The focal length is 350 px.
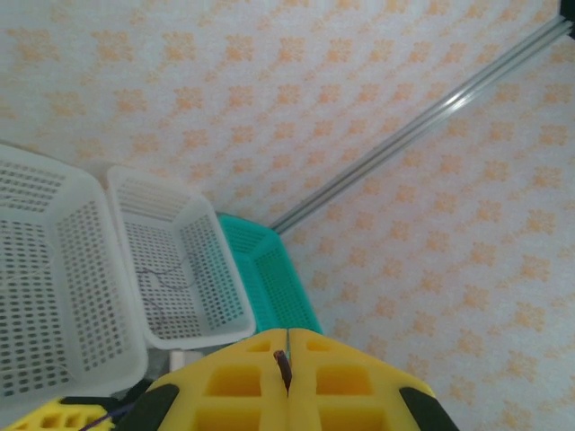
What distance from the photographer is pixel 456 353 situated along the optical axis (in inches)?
28.63

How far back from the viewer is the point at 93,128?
59.3cm

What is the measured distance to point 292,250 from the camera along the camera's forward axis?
1022 millimetres

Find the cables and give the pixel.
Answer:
[283, 363]

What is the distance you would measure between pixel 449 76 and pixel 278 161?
1.431 ft

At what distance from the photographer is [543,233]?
69.7 centimetres

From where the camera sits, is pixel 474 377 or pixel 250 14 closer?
pixel 250 14

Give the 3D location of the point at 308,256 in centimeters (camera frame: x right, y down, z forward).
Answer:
(7.1, 11.1, 98.7)

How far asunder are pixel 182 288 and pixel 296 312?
329 mm

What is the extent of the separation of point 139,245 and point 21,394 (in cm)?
33.2

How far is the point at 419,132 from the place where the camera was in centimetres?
87.6

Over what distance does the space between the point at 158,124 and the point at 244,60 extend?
0.191m

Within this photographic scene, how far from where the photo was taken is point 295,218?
1.016 metres

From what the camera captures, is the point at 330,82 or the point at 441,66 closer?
the point at 330,82

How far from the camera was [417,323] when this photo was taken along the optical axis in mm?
784

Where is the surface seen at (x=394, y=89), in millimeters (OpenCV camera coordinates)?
(245, -278, 770)

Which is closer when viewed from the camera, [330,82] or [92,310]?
[92,310]

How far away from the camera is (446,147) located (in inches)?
33.42
